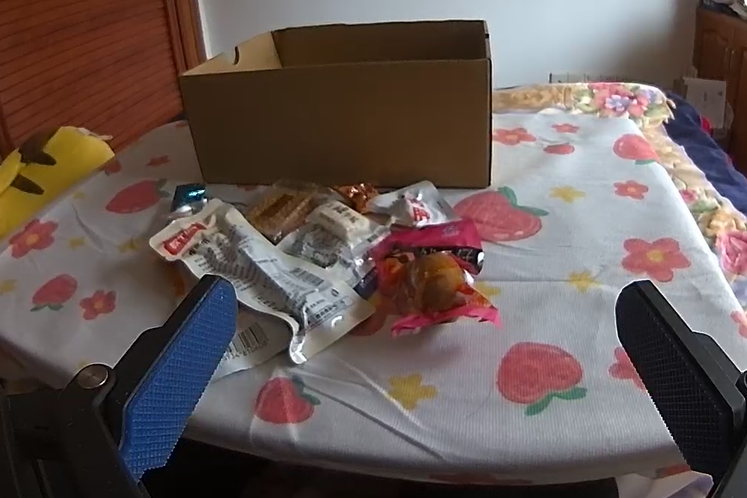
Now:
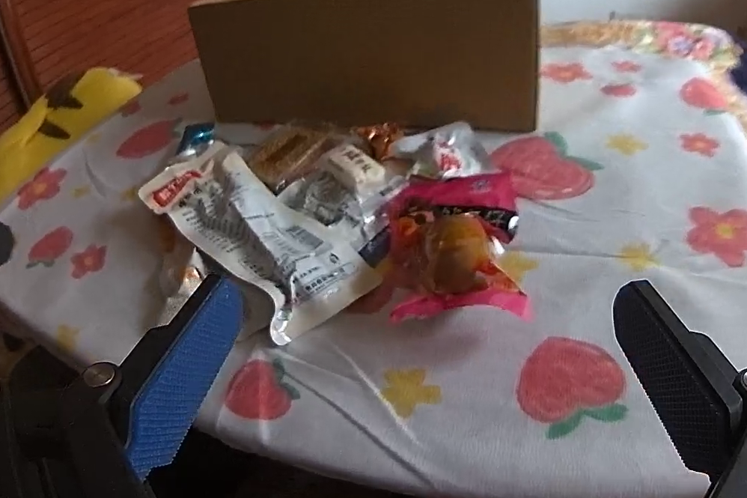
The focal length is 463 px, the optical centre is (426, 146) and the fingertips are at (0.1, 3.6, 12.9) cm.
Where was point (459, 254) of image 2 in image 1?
[441, 281]
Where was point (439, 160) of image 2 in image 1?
[412, 213]
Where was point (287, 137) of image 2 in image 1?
[276, 196]
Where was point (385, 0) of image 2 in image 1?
[361, 78]
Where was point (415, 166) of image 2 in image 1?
[392, 218]
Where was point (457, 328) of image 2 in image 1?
[442, 342]
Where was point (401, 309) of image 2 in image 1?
[399, 325]
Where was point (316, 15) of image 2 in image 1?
[294, 89]
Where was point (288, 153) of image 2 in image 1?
[279, 209]
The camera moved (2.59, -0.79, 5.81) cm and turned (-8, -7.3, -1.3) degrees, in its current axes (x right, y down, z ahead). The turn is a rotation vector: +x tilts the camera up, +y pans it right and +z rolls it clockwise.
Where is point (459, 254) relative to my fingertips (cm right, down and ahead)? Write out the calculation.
Match in image 1: (441, 281)
Lens distortion: small
Without the rotation = (441, 281) rotated by (8, 7.3, 1.3) degrees = (497, 215)
Disparity in y = 215 - 254 = -39 px
Pixels from centre = 215 - 146 = 69 px
Depth = (focal length * move down - pixels from centre * move ahead) / disparity = (463 * (-0.79) - 69 * 5.81) / (-39) = (-365.77 - 400.89) / (-39) = -766.66 / (-39) = 19.7 cm
Right of the camera = (x - centre x) * depth / focal length = (459 - 426) * 19.7 / 463 = 1.4 cm
Down from the camera = (y - centre y) * depth / focal length = (254 - 146) * 19.7 / 463 = 4.6 cm
From the fingertips = (right, down, depth) - fingertips = (1.4, 4.6, 19.7) - (0.1, 3.6, 12.9) = (1.3, 1.0, 6.8) cm
Between the fingers? no
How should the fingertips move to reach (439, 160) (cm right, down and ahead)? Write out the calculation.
Match in image 1: (412, 213)
Lens distortion: small
Without the rotation = (412, 213) rotated by (8, 7.3, 1.3) degrees = (470, 148)
Disparity in x = 470 - 439 = 31 px
Pixels from centre = 470 - 426 = 44 px
Depth = (focal length * move right - pixels from centre * move ahead) / disparity = (463 * 2.59 - 44 * 5.81) / 31 = (1199.17 - 255.64) / 31 = 943.53 / 31 = 30.4 cm
Right of the camera = (x - centre x) * depth / focal length = (439 - 426) * 30.4 / 463 = 0.9 cm
Down from the camera = (y - centre y) * depth / focal length = (160 - 146) * 30.4 / 463 = 0.9 cm
From the fingertips = (right, down, depth) - fingertips = (0.9, 0.9, 30.4) - (0.1, 3.6, 12.9) = (0.8, -2.7, 17.5) cm
Between the fingers? no
